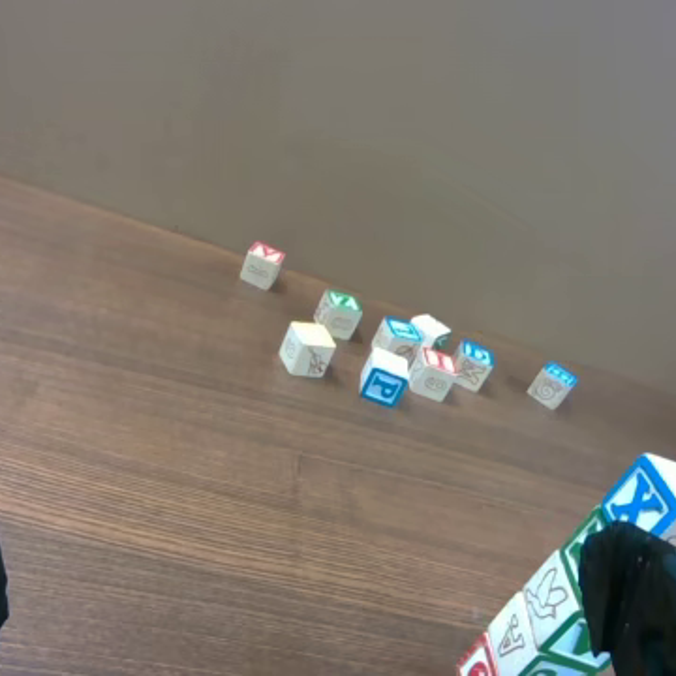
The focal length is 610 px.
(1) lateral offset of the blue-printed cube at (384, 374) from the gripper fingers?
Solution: Right by 2.3 inches.
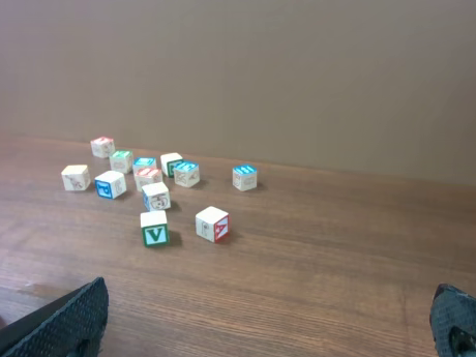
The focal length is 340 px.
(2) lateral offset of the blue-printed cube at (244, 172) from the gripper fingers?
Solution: Left by 1.7 inches.
